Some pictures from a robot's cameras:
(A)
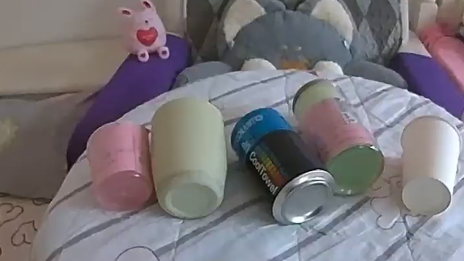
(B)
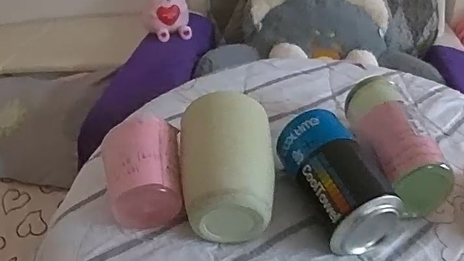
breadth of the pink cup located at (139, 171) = 5.7 cm
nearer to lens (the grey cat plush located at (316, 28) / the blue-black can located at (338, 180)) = The blue-black can
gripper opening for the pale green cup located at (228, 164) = 7.1 cm
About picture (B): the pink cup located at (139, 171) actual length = 9.1 cm
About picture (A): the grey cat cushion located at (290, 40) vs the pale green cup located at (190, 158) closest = The pale green cup
